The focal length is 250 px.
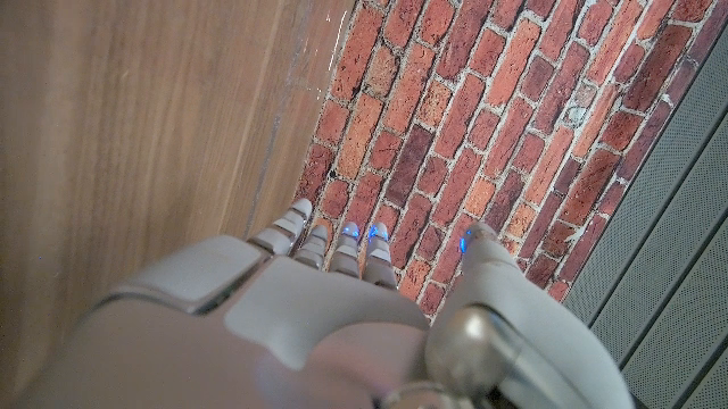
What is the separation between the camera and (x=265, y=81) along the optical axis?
275mm

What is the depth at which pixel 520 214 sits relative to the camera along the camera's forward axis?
0.675m

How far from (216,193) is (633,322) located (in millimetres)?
1649

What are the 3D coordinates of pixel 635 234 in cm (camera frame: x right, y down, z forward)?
(124.9, 9.2, 118.4)

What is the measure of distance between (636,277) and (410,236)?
1246 mm

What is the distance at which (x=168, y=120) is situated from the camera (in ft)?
0.536

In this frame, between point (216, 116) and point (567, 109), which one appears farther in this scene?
point (567, 109)

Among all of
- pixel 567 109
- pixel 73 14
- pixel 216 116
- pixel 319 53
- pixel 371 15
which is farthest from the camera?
pixel 567 109

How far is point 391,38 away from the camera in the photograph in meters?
0.562

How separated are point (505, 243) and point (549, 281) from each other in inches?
6.77

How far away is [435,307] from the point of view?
2.365ft

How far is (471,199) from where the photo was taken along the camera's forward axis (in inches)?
25.82

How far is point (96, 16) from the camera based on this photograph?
0.106 meters

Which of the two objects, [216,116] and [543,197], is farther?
[543,197]

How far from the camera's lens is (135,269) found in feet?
0.595

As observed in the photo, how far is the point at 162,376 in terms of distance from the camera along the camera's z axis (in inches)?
1.79

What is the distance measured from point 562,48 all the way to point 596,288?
117.4cm

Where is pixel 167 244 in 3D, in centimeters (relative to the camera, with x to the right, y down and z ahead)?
(-16.5, 2.4, 20.8)

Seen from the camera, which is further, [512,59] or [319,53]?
[512,59]

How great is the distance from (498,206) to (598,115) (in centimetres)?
31.7

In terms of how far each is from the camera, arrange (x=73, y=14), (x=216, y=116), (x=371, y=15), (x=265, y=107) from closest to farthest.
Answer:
(x=73, y=14) < (x=216, y=116) < (x=265, y=107) < (x=371, y=15)

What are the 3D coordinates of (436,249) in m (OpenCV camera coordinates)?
(0.182, 0.090, 0.682)
